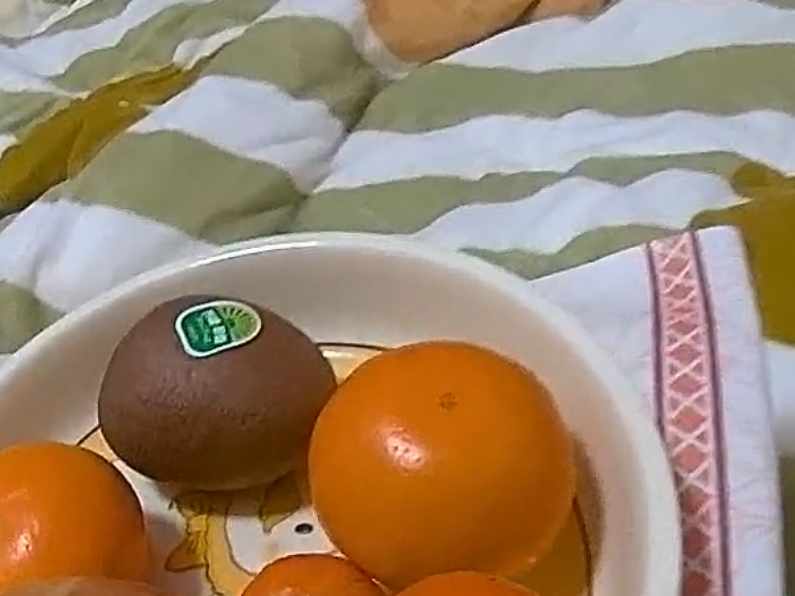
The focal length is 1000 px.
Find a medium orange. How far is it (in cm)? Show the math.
Position in the image: (441, 460)
Endpoints: (307, 475), (571, 448)
Size in pixels = sqrt((571 - 307)**2 + (475 - 448)**2) = 265 px
Real size ~ 5.9 cm
Distance from the camera = focal length * real size / size in pixels = 1000 * 5.9 / 265 = 22.3 cm
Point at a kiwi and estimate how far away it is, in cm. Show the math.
Position in the image: (213, 394)
Endpoints: (172, 486), (253, 303)
Size in pixels = sqrt((253 - 172)**2 + (486 - 303)**2) = 200 px
Real size ~ 5.1 cm
Distance from the camera = focal length * real size / size in pixels = 1000 * 5.1 / 200 = 25.5 cm
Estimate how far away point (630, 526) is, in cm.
21.3
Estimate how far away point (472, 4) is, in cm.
73.0
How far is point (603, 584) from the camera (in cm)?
22.1
